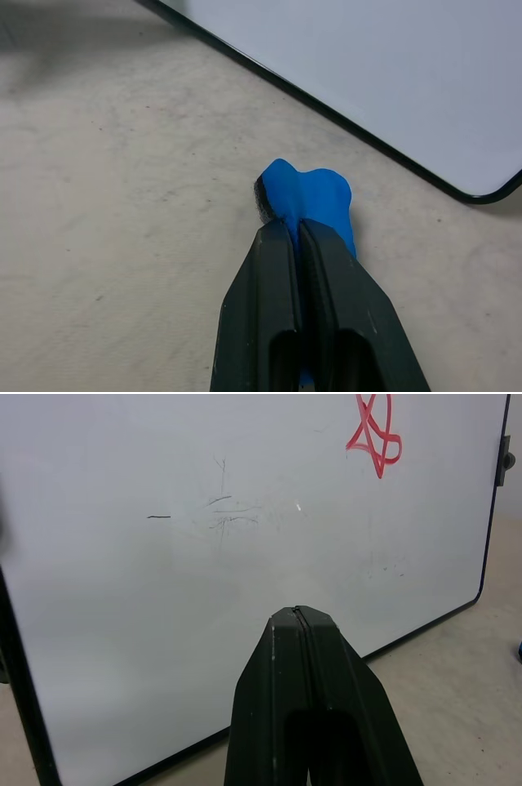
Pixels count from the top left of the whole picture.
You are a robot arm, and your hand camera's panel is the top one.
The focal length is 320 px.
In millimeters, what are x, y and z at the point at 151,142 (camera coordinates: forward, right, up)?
(139, -46, 23)

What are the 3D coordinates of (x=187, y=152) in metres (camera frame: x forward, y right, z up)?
(0.139, -0.030, 0.018)

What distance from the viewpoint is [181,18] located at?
198mm

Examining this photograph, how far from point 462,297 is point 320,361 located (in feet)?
0.266

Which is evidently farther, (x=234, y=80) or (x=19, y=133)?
(x=234, y=80)

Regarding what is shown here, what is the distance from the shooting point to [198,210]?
4.75 inches

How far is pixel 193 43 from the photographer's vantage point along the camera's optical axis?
19.1 cm

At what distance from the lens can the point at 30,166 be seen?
121mm

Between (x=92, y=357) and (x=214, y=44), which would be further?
(x=214, y=44)

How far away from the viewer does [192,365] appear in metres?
0.089

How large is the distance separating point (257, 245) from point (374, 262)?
61mm

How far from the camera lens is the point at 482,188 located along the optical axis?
137 mm

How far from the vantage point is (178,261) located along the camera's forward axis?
107 millimetres

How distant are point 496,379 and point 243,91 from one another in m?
0.157

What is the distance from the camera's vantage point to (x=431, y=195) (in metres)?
0.146

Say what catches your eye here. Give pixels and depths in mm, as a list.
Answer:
- blue eraser (307, 193): 112 mm

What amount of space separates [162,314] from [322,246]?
5.4 centimetres

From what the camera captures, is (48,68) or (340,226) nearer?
(340,226)
